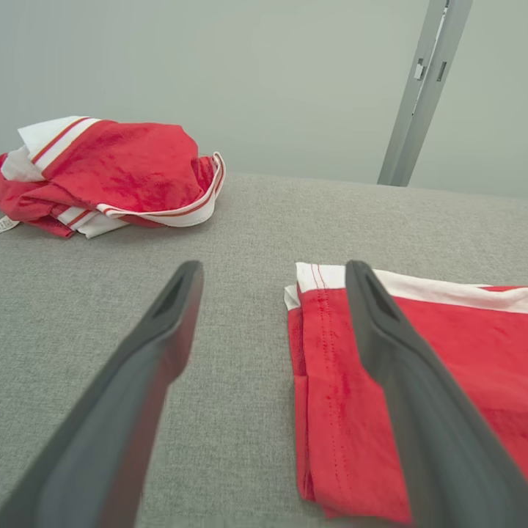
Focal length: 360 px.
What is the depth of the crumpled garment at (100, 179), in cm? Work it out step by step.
Physical size ≈ 10.3 cm
Edges: (96, 235), (106, 119)
Size in pixels = √((106 − 96)² + (235 − 119)²) = 116 px
Depth = focal length × physical size / size in pixels = 360 × 10.3 / 116 = 32.0 cm
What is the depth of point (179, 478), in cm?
17.7
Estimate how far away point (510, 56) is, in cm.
66.0
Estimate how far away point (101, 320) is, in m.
0.25
